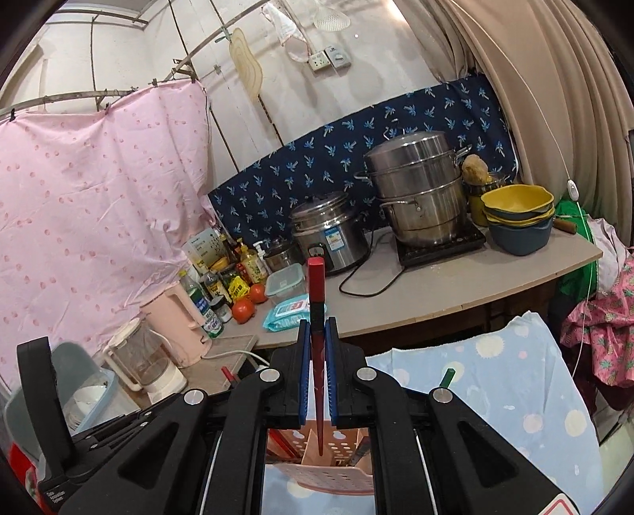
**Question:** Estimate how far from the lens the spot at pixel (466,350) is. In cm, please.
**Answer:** 39.9 centimeters.

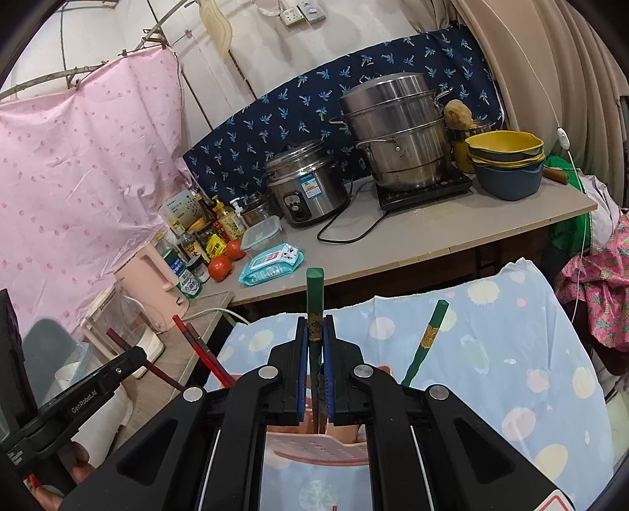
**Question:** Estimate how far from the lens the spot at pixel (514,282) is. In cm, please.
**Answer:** 33.3 centimeters.

